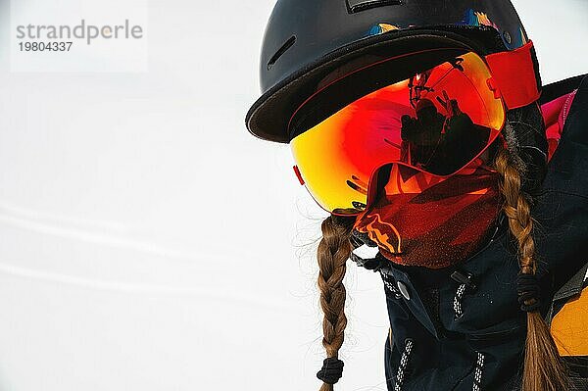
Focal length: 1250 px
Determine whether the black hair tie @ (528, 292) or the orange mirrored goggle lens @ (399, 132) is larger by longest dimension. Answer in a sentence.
The orange mirrored goggle lens is bigger.
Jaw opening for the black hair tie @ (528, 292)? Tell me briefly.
16 millimeters
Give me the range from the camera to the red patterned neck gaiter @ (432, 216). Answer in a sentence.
I'd say 1025 millimeters.
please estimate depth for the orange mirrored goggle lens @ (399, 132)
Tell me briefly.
Estimated at 999 millimeters.
